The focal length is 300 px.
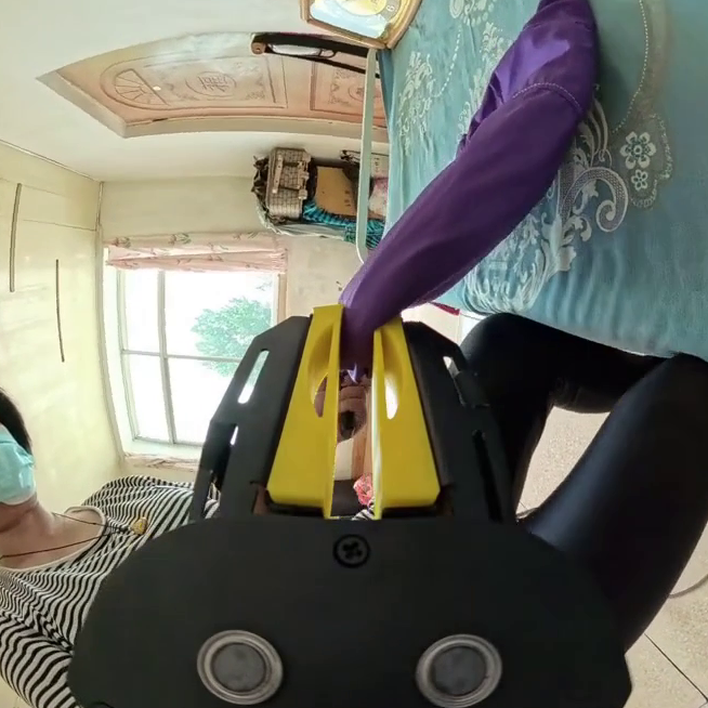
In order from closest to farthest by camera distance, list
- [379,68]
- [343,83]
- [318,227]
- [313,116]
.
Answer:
[379,68]
[343,83]
[313,116]
[318,227]

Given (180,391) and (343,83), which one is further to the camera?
(180,391)

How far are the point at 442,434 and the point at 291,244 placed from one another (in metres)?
3.117

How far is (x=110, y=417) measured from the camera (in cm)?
322.5

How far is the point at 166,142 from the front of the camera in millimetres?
1726

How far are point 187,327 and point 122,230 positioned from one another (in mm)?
1363

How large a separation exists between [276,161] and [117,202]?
2.105 m

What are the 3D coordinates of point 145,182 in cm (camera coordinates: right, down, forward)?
(-227.9, -177.2, 246.4)

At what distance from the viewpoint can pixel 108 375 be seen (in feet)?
10.098

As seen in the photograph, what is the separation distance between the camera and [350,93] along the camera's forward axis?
1.342 metres

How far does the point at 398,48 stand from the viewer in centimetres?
68.5

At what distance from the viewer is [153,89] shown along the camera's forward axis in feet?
3.616

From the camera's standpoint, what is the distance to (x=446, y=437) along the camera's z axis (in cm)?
7.3

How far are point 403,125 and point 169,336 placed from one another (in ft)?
11.567

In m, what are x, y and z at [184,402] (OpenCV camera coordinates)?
(-2.189, 0.671, 3.586)

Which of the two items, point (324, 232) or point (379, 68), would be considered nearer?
point (379, 68)

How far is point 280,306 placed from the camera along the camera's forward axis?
122.29 inches

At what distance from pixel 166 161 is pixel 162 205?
1.966 feet

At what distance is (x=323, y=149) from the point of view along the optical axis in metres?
2.027

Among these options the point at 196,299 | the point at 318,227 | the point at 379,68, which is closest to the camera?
the point at 379,68

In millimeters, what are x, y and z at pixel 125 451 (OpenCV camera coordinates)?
(-3114, 1437, 3391)

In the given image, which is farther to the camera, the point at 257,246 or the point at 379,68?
the point at 257,246

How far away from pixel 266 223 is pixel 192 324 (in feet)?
5.477
